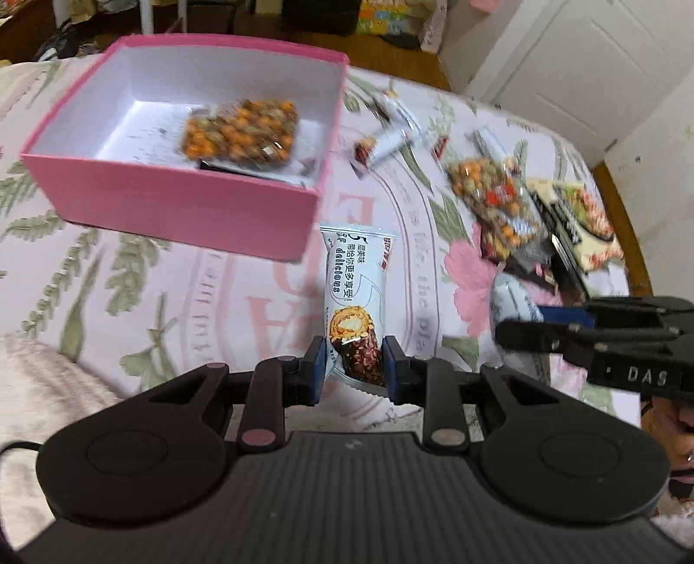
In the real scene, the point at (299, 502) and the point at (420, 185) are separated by 37.6 cm, point to point.
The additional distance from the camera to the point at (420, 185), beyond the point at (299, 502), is 33.7 cm.
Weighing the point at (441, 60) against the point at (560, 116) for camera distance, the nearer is the point at (560, 116).
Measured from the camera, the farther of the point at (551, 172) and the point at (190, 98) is the point at (551, 172).
